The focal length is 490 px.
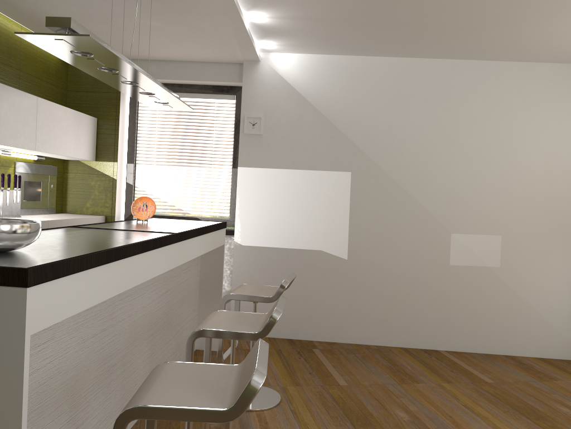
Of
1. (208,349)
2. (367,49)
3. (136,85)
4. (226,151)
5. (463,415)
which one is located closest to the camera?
(208,349)

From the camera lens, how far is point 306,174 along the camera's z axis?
477 cm

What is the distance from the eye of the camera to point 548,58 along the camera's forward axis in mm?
4450

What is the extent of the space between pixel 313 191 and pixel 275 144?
58 cm

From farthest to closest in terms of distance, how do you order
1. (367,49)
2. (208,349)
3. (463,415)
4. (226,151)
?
(226,151)
(367,49)
(463,415)
(208,349)

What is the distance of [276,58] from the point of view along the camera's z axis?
475 centimetres

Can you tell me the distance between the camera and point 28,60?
4336 mm

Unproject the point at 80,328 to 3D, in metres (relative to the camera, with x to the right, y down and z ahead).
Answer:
(-0.89, 0.49, 2.15)

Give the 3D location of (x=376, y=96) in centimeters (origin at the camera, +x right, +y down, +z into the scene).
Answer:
(86, -112, 470)

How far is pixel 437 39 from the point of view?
4123 mm

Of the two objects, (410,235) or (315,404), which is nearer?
(315,404)

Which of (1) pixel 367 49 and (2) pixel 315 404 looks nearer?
(2) pixel 315 404

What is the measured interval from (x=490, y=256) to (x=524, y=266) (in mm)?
331

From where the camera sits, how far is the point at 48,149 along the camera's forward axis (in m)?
4.14

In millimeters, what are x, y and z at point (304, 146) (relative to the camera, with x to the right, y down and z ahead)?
(185, -652, 4761)

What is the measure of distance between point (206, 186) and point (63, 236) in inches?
111

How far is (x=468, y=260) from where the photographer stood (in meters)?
4.68

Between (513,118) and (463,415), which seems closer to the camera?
(463,415)

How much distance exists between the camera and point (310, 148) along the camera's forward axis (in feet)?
15.6

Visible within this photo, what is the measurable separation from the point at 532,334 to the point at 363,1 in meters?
3.40

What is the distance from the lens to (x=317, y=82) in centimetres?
473

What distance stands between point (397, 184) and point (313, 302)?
139 cm

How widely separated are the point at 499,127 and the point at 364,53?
56.5 inches
